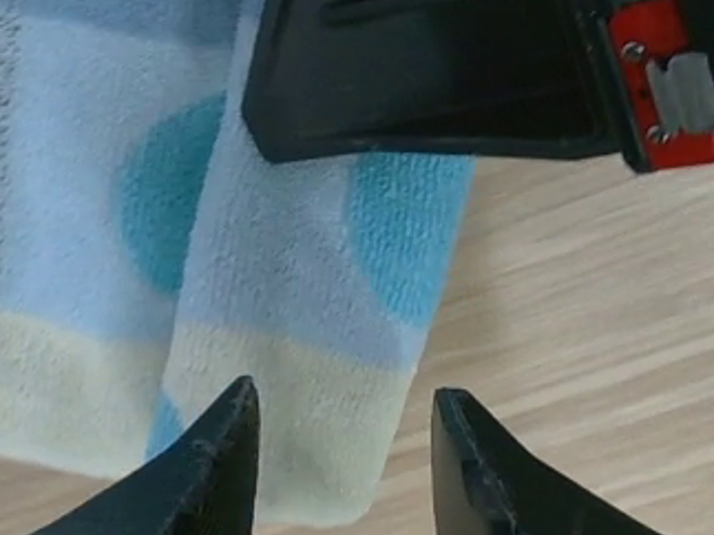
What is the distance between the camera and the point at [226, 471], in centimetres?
11 centimetres
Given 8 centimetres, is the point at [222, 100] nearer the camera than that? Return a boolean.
false
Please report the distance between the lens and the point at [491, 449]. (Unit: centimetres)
11 centimetres
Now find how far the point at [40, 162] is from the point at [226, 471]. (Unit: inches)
4 inches
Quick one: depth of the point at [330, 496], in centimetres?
18 centimetres
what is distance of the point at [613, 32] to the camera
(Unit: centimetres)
9 centimetres
